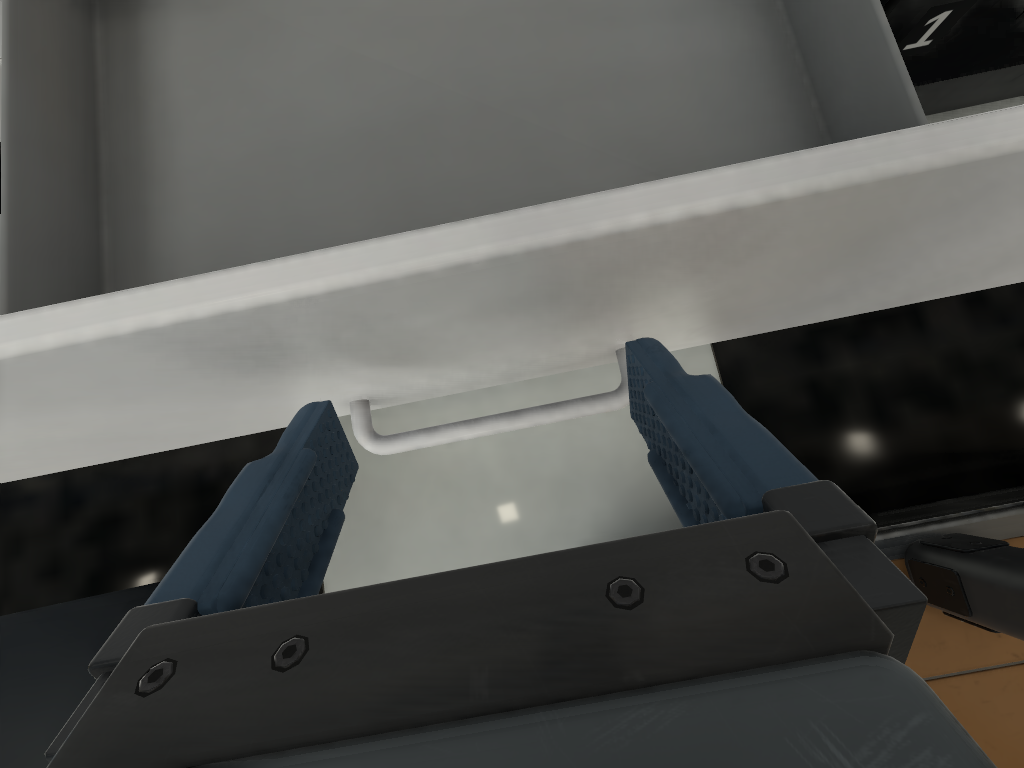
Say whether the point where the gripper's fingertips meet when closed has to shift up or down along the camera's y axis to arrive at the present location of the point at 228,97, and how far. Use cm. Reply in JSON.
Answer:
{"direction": "up", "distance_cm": 16.8}

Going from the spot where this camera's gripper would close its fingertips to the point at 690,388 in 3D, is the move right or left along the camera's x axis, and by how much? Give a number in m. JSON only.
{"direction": "right", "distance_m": 0.052}

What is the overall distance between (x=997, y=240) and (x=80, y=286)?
39.9 centimetres

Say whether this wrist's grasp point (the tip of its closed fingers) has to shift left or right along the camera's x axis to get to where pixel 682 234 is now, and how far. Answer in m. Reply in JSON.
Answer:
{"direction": "right", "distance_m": 0.051}

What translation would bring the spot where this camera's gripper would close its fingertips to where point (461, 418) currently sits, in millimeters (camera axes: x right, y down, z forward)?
(-52, 34, 400)

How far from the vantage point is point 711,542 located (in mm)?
62

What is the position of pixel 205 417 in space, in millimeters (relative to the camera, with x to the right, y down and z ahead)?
(-139, 15, 209)

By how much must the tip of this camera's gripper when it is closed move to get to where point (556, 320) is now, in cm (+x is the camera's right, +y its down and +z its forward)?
(2.5, -3.0, 1.1)

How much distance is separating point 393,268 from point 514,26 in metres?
0.23

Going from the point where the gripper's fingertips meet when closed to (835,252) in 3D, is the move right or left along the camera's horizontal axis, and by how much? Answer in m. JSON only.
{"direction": "right", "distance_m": 0.113}

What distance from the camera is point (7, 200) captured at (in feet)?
0.67

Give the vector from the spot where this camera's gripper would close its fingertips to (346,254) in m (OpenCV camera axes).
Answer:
(-0.030, -0.038, -0.046)

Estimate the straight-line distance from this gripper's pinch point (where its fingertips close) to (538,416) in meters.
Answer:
0.08

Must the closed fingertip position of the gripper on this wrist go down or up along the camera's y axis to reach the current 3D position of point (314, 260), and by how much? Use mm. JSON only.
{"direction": "up", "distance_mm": 36}

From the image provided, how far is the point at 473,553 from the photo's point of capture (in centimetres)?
52.6

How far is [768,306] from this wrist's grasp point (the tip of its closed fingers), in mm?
139

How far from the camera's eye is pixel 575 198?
0.11 metres

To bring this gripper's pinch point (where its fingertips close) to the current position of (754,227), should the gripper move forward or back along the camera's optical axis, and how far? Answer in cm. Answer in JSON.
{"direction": "back", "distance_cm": 3.5}

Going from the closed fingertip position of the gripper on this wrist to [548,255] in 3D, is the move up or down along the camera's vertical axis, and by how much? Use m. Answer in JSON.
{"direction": "up", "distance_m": 0.039}

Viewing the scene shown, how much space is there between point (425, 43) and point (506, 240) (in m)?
0.22
